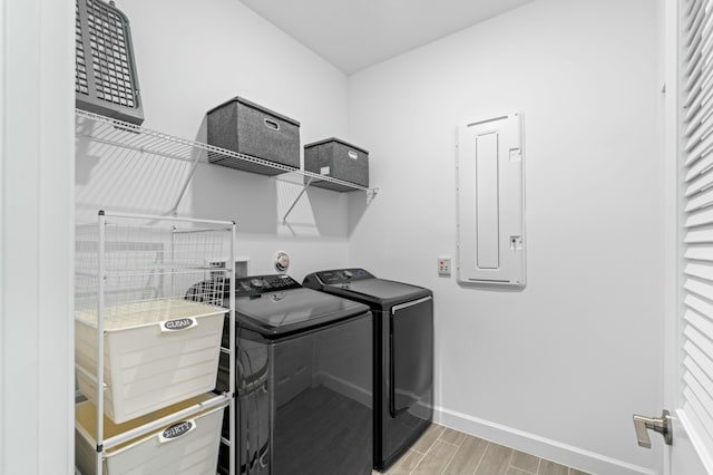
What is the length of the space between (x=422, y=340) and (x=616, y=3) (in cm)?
224

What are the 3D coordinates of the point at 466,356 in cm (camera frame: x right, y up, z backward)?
(75, -81, -232)

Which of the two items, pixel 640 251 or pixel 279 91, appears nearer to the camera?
pixel 640 251

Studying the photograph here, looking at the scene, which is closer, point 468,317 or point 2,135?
point 2,135

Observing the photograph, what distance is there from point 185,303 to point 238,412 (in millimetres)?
523

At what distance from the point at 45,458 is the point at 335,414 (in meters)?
1.35

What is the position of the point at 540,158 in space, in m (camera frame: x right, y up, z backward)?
(1.13, 0.48, -2.07)

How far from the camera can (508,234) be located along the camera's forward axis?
2160 millimetres

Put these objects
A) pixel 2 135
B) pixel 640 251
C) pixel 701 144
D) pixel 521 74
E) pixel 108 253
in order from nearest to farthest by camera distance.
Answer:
pixel 2 135
pixel 701 144
pixel 108 253
pixel 640 251
pixel 521 74

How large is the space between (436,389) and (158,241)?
80.1 inches

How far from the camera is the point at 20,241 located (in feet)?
1.31

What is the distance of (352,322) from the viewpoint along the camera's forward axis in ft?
5.66

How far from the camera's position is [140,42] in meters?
1.63

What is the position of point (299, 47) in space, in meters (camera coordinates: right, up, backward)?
(-0.43, 1.41, -2.51)

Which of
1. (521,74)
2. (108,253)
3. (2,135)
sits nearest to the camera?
(2,135)

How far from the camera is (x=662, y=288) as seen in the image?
5.75 feet

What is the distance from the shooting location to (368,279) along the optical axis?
2605 mm

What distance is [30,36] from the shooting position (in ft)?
1.33

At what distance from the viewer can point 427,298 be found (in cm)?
235

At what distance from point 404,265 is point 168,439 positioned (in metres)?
1.83

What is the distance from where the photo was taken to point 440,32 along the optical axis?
241 cm

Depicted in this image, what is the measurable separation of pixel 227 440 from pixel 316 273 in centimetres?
113
